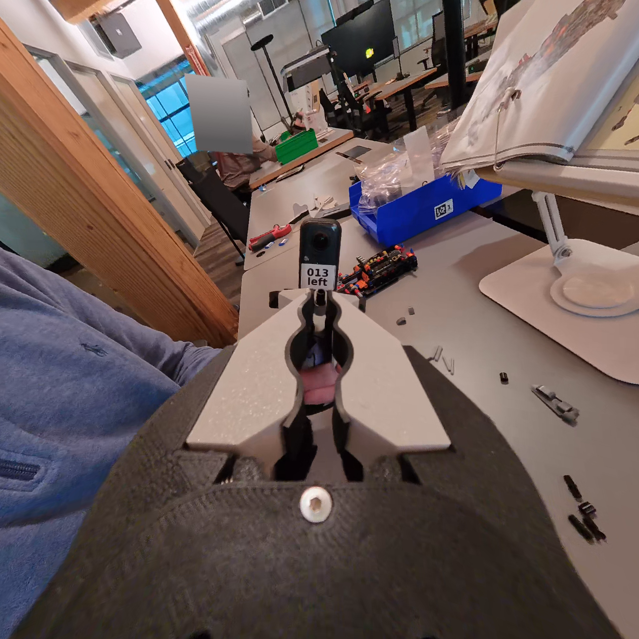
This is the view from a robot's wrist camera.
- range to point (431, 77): 366.1 cm
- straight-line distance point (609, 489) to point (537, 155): 31.0 cm
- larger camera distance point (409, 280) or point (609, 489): Point (409, 280)
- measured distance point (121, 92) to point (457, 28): 558.3 cm
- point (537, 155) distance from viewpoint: 27.2 cm
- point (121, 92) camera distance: 419.5 cm
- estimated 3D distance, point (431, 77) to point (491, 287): 477.2 cm
